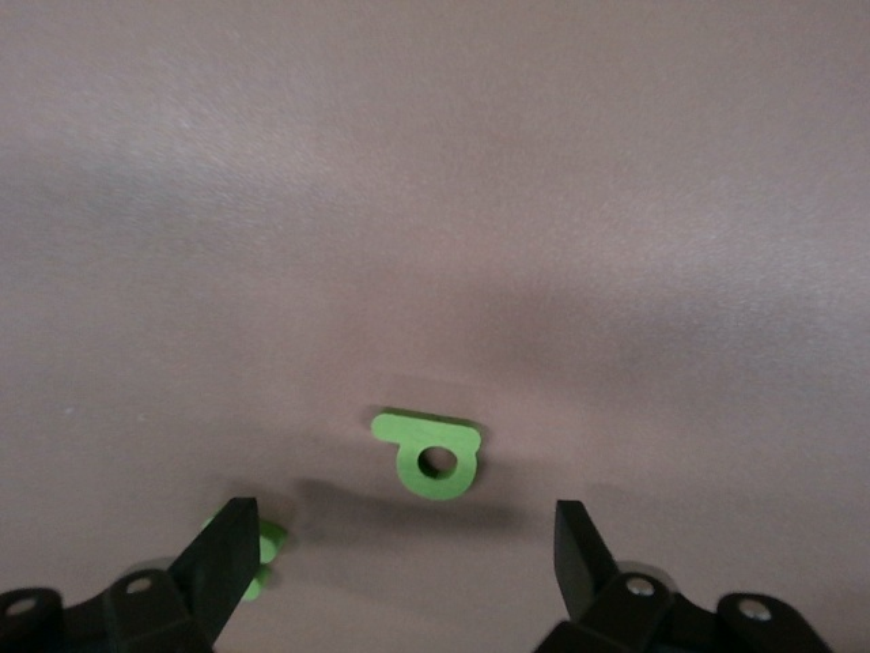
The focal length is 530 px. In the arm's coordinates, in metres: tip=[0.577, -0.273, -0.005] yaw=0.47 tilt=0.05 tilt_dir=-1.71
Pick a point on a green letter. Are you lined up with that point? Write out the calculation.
Green letter: pixel (428, 452)
Spot straight below the gripper: (407, 526)
Error right in the image ~ 0.007 m
Error up in the image ~ 0.025 m
Image right, in the arm's axes = (cos(yaw), sin(yaw)) = (cos(0.47), sin(0.47)) = (0.892, 0.453)
Image up, in the arm's axes = (-sin(yaw), cos(yaw)) = (-0.453, 0.892)
Move = error right * image right + error up * image up = 0.007 * (0.892, 0.453) + 0.025 * (-0.453, 0.892) = (-0.005, 0.025) m
Target = tip + move = (0.577, -0.273) + (-0.005, 0.025) = (0.572, -0.248) m
Length of the move = sqrt((-0.005)**2 + 0.025**2) = 0.025 m
Lined up (within 0.02 m)? 0.025 >= 0.02, so no
